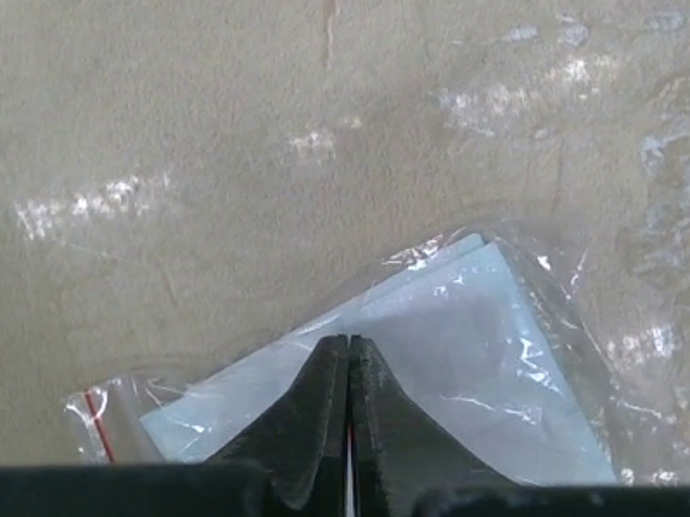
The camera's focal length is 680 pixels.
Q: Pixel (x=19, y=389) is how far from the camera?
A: 16.4 cm
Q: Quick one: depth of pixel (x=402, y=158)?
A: 15.0 cm
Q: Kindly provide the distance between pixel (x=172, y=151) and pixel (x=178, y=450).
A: 7.0 cm
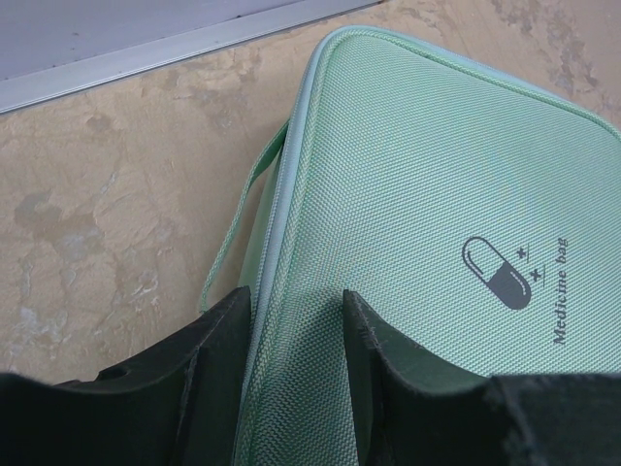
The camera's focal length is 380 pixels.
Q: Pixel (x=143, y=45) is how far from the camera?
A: 26.1 cm
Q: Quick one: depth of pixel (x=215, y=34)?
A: 28.3 cm
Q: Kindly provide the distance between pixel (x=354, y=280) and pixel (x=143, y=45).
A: 23.1 cm
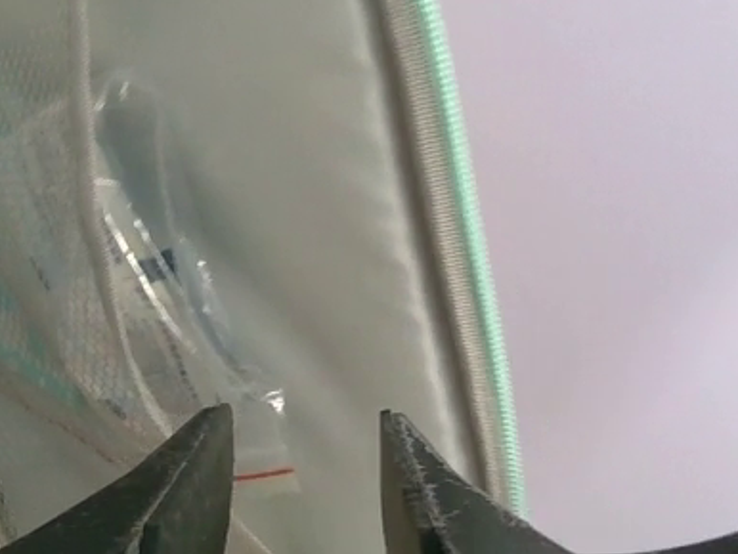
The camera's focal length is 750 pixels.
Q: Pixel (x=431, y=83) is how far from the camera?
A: 15.8 cm
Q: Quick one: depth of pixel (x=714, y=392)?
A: 67.6 cm
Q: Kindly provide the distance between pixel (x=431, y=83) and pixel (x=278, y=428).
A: 9.8 cm
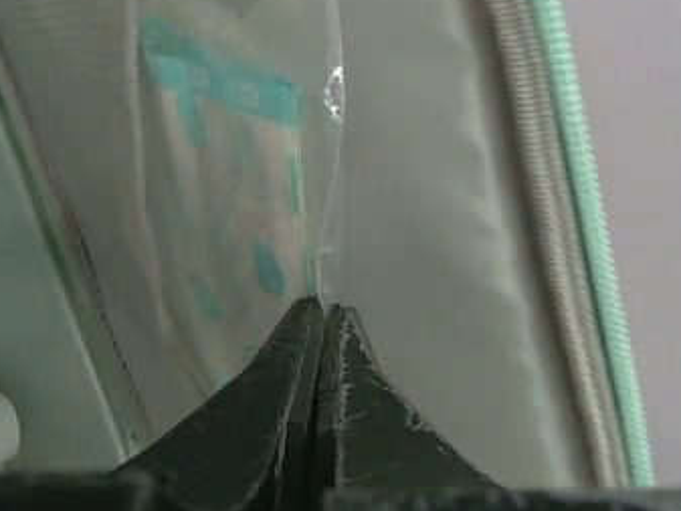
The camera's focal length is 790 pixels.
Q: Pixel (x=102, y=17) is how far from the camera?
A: 20.9 cm
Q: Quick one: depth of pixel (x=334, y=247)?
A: 16.3 cm
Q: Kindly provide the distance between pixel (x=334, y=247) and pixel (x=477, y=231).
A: 3.7 cm
